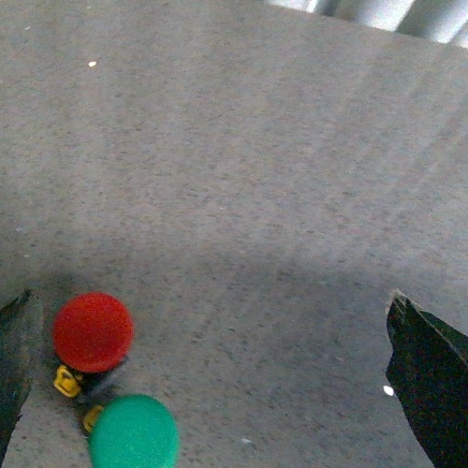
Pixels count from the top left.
Operator: If I jog the gripper right, will it be heading away from the red button? True or false?
Robot: true
Operator: Advancing 100 mm: do the gripper fingertips pass the red button? True or false?
Robot: true
